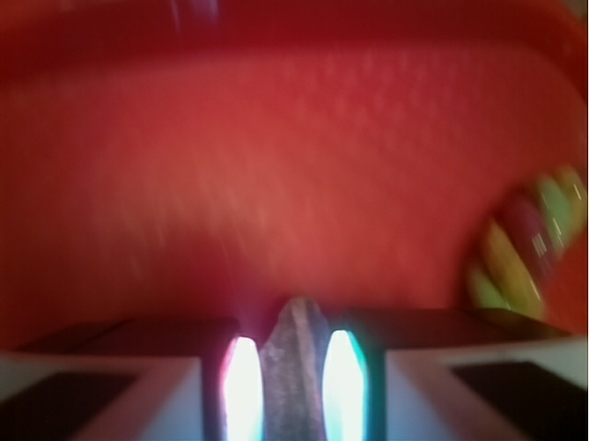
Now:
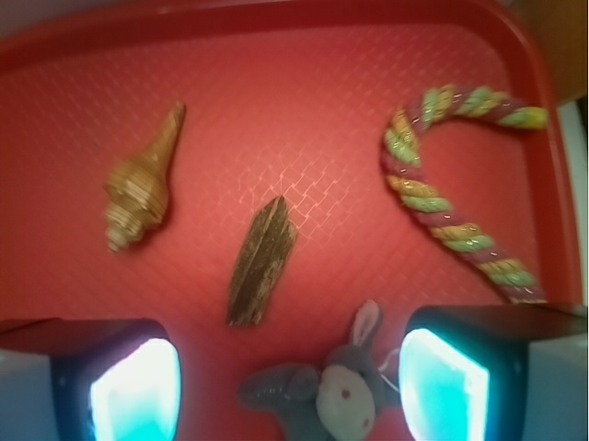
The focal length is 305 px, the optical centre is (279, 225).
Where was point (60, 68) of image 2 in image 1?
out of view
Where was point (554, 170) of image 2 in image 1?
out of view
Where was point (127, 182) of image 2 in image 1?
out of view
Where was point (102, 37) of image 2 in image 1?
out of view
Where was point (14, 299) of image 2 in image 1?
out of view
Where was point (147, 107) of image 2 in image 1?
out of view
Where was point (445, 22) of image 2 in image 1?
out of view
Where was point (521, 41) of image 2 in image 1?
out of view
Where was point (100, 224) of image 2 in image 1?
out of view
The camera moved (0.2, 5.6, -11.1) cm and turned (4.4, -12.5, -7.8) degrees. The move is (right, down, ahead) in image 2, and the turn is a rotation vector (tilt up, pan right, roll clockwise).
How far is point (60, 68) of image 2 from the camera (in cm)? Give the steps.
Same point in image 1: out of view, so can't triangulate
Depth by eye ≈ 17.3 cm
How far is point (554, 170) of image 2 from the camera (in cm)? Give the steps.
Same point in image 1: out of view, so can't triangulate
Depth by eye ≈ 15.5 cm
